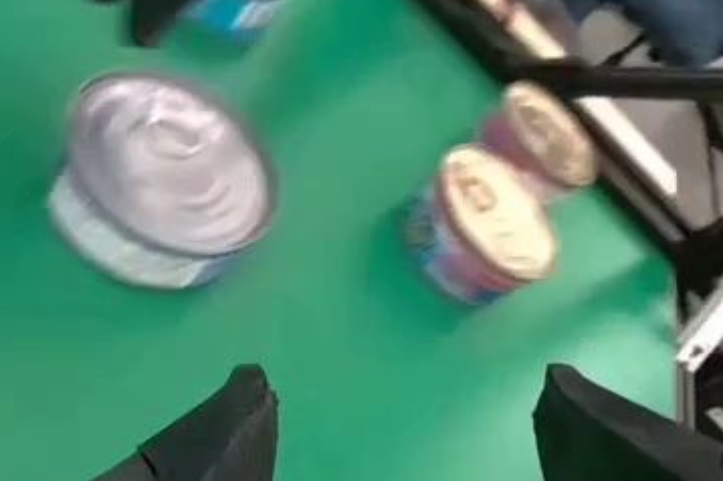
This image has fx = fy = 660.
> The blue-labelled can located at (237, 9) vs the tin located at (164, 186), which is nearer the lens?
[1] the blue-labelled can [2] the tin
[2]
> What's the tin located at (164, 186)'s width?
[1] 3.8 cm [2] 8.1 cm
[2]
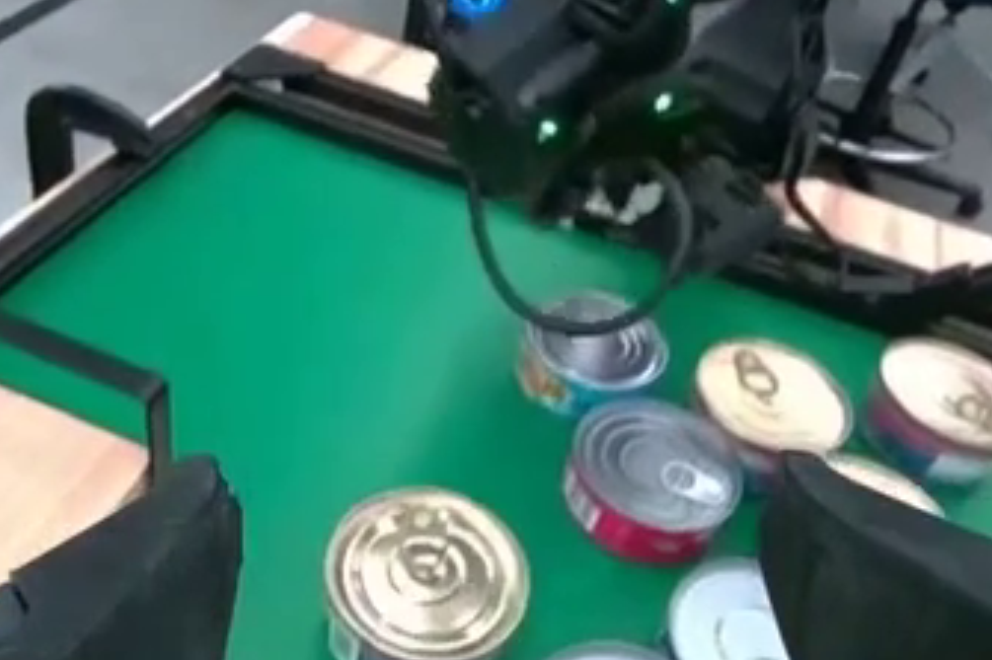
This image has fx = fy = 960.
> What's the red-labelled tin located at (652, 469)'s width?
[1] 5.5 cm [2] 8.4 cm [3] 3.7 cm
[2]
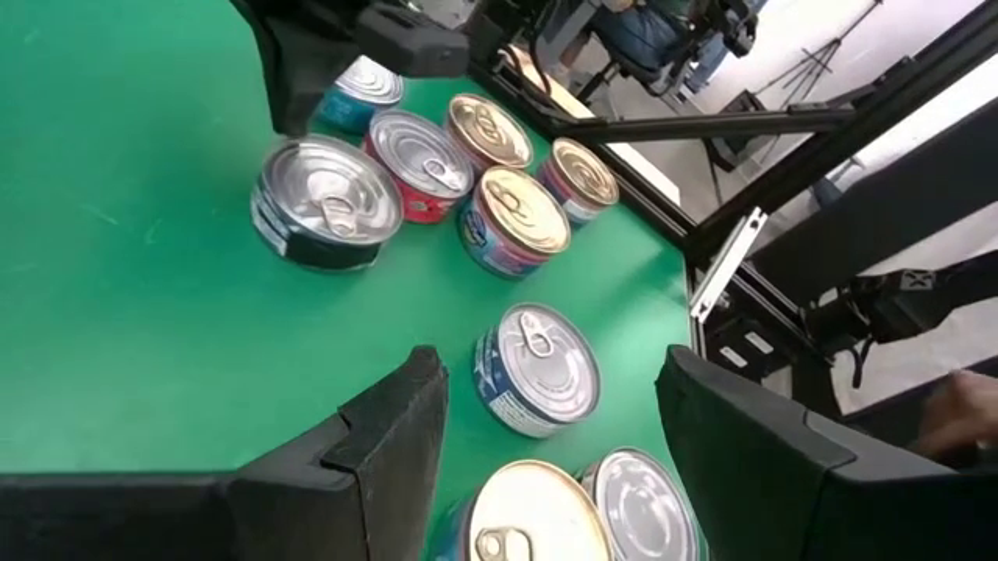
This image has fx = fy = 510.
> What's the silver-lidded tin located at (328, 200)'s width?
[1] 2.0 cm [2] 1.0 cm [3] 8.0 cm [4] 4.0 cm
[3]
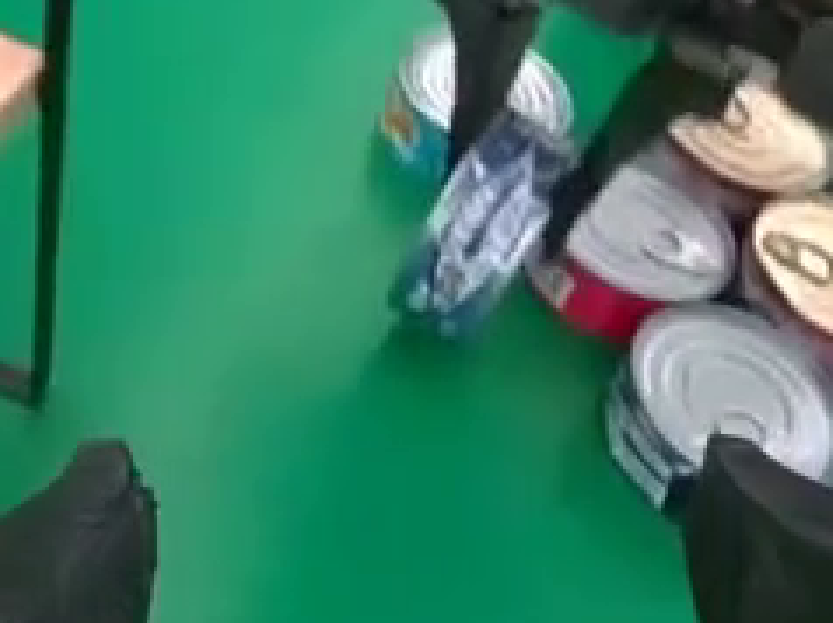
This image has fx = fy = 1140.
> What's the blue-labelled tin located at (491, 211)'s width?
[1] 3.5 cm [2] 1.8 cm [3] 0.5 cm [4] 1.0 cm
[1]
